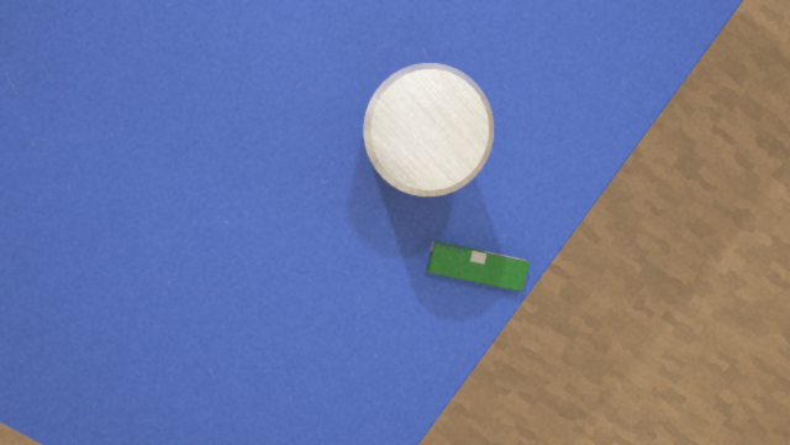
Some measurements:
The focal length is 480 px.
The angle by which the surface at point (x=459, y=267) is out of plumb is 90°.
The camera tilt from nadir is 10°.
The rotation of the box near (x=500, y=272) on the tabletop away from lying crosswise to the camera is 13°.
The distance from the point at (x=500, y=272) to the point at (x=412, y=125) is 16.8 cm.
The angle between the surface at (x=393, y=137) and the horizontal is 0°.
